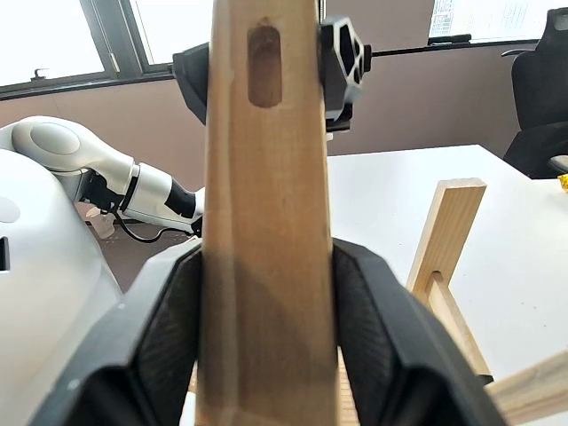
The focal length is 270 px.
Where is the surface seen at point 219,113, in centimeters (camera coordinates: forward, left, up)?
(9.2, 2.0, 3.9)

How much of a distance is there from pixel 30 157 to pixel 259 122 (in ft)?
1.131

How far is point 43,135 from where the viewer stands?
30.2cm

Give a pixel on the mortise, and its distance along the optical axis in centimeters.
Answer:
(263, 78), 9.4 centimeters

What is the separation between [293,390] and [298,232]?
1.78 inches

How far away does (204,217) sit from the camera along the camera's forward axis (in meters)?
0.088

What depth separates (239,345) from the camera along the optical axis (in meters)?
0.078

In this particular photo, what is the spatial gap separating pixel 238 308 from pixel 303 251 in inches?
1.01

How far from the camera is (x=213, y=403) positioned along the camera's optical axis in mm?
76

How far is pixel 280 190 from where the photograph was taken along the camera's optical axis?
0.086 meters

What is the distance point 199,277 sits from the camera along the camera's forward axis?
8.2 cm

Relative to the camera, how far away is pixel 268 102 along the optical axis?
0.302ft

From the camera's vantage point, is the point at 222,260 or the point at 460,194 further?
the point at 460,194

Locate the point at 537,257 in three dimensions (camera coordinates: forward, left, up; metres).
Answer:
(0.446, -0.431, -0.048)

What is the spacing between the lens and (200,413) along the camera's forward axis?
0.253ft

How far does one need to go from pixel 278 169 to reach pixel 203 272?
1.58 inches

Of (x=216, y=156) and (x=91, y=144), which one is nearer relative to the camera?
(x=216, y=156)

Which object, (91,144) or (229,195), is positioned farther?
(91,144)
